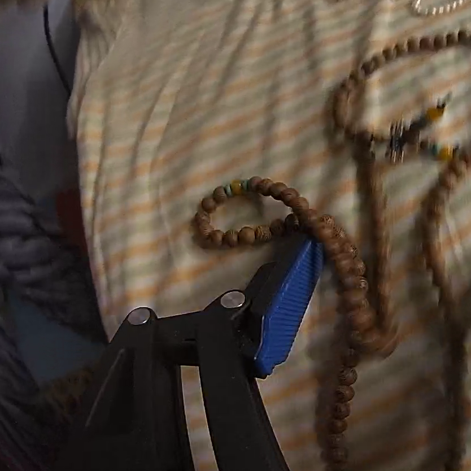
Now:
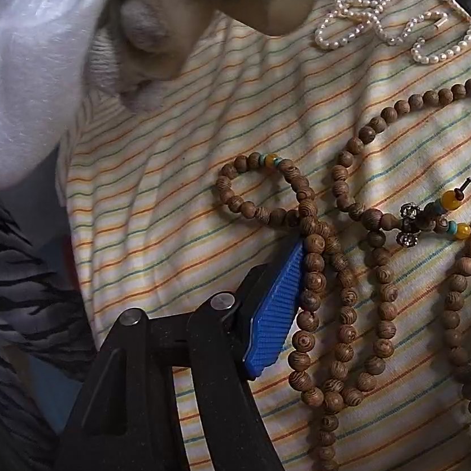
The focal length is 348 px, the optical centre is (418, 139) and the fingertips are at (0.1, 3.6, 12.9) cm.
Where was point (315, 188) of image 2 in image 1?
[318, 110]
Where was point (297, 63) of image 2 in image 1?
[308, 9]
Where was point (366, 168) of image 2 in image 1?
[365, 96]
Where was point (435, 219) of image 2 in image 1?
[420, 139]
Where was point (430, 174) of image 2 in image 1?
[422, 105]
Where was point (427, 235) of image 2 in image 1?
[413, 155]
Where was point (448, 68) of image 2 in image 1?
[443, 20]
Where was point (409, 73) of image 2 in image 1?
[409, 22]
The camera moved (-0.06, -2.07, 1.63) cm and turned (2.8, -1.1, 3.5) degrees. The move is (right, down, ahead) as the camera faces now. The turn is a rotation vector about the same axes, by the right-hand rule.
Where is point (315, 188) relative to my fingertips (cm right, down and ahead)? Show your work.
Match in image 1: (318, 110)
Lens distortion: small
Corrected for the turn = (318, 110) rotated by (-2.8, 1.1, -3.5) degrees = (324, 133)
Disparity in y = 133 - 188 = -55 px
Pixels from centre = 133 - 139 = -6 px
Depth = (focal length * move down - pixels from centre * move ahead) / disparity = (348 * (-2.07) - (-6) * 1.63) / (-55) = (-720.36 - (-9.78)) / (-55) = -710.58 / (-55) = 12.9 cm
Right of the camera ≈ -4.0 cm
Down from the camera ≈ 1.9 cm
Offset = (right, down, depth) - fingertips = (-4.0, 1.9, 12.9) - (0.1, 3.6, 12.9) = (-4.1, -1.7, 0.0) cm
Would the fingertips close on that exact spot? maybe
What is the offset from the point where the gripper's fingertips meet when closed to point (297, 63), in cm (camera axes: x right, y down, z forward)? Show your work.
Match in image 1: (308, 9)
Lens distortion: too large to triangulate
Depth by eye ≈ 15.8 cm
Right of the camera ≈ -5.8 cm
Down from the camera ≈ -3.6 cm
Offset = (right, down, depth) - fingertips = (-5.8, -3.6, 15.8) - (0.1, 3.6, 12.9) = (-5.9, -7.2, 2.9) cm
Would the fingertips close on that exact spot? no
